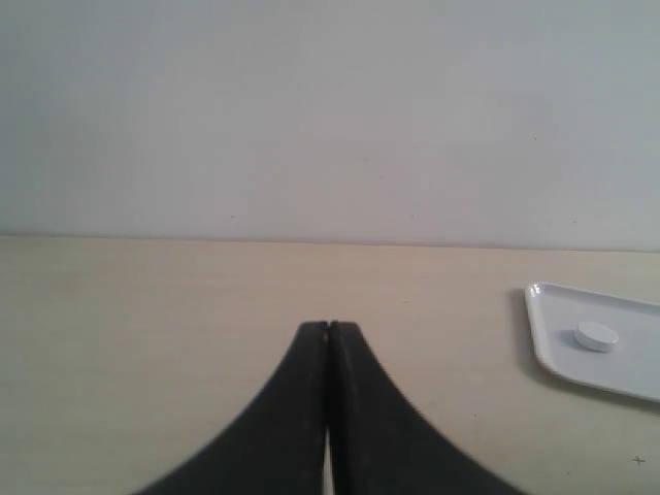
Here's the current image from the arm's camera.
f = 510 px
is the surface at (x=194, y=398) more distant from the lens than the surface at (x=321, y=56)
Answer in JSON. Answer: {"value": false}
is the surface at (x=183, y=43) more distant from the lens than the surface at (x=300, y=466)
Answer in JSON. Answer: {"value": true}
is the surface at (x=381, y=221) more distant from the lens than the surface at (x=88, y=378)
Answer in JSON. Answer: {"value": true}
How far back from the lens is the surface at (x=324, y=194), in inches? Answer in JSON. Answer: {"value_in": 26.2}
